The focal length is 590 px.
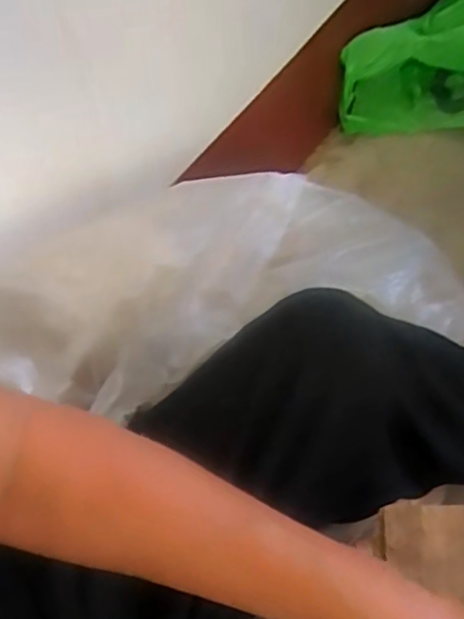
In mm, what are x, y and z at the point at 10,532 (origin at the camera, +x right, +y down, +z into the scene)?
(-104, 105, 261)

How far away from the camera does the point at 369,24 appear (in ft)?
3.131

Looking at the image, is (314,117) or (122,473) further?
(314,117)

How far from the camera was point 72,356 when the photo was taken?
0.398 meters

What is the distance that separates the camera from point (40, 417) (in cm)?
26.8

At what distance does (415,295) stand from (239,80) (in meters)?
0.343

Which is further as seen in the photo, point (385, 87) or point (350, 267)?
point (385, 87)

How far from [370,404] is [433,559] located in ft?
0.372

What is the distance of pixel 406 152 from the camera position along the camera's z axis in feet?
3.222

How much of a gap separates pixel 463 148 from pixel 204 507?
2.814ft

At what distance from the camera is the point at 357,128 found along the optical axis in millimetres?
1002

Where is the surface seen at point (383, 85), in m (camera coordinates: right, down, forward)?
(0.251, -0.350, 1.067)

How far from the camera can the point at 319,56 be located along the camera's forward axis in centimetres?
88.2

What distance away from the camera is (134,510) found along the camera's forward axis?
257 millimetres

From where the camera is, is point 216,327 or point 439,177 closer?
point 216,327

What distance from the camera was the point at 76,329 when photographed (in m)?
0.402

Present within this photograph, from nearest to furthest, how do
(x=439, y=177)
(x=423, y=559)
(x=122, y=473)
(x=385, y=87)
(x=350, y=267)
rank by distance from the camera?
(x=122, y=473), (x=423, y=559), (x=350, y=267), (x=439, y=177), (x=385, y=87)

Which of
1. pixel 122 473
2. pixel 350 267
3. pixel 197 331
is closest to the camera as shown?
pixel 122 473

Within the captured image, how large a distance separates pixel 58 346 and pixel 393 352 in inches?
9.13

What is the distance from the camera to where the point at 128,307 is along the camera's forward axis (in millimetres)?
407

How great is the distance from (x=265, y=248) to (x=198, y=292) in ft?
0.317

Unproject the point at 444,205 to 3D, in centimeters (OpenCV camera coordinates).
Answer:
(31.8, -14.2, 92.7)
